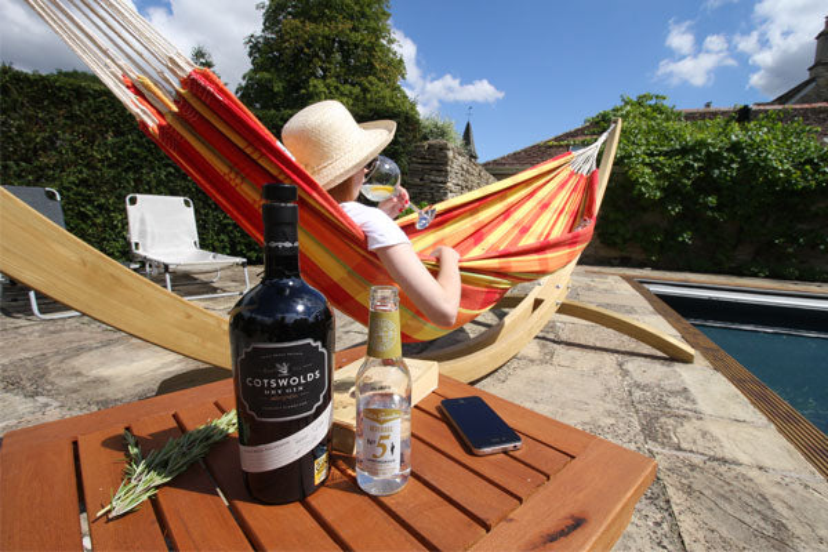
So how much further back is the black smartphone at pixel (479, 425) than the rosemary sprig at pixel (163, 462), then? Tell me briefly.
Approximately 0.073 m.
Does the dark glass bottle at pixel (283, 366) appear deeper in the image than the spot at (177, 329)?
no
Camera-to-clear glass bottle at pixel (382, 402) range? Tell me briefly.
Estimated at 0.415 m.
Tell me if the spot at (145, 42) is nearer to the camera than 0.94 m.
yes
depth of the spot at (251, 431)
Answer in a sentence.
I'd say 0.366 m.
Estimate depth: the spot at (58, 265). Answer in a sentence.
It's 0.500 m away.
Compute the norm of the vector from the spot at (251, 431) to the clear glass bottle at pixel (382, 402). Answer in a sentence.
They're about 0.114 m apart.
